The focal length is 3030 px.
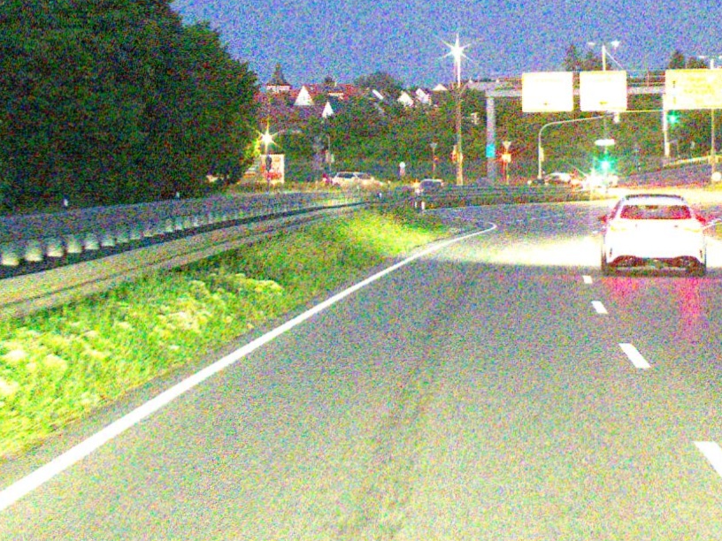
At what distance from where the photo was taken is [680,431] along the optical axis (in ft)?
60.7

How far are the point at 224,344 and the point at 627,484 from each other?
11.8m

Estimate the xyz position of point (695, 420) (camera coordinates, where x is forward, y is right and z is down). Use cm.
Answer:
(1959, 217, 96)

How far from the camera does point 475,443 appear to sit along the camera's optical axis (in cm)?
1774

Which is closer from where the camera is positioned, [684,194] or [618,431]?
[618,431]

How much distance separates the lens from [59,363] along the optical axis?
62.1 feet

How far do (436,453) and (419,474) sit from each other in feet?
4.26

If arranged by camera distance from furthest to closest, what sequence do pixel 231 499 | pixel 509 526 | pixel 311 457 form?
1. pixel 311 457
2. pixel 231 499
3. pixel 509 526

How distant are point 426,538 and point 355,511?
1.26 meters

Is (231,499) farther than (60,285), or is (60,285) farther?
(60,285)

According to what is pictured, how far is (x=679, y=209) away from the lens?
52.0 meters

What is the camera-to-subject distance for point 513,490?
1506 cm

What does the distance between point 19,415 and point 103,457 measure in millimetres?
575

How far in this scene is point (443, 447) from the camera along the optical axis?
17479 mm

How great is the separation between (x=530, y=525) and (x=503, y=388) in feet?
30.2

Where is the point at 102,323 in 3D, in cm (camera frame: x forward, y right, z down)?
(2234, -190, 38)

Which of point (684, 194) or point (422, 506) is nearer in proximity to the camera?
point (422, 506)

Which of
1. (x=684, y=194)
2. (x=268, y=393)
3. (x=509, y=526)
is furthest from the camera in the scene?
(x=684, y=194)

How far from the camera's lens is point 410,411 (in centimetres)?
2016

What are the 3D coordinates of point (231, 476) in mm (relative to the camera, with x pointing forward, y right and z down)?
(15683, -669, 1054)

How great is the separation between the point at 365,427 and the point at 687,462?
3032mm

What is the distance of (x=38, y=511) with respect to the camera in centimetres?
1396

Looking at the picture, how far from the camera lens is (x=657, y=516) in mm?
13824
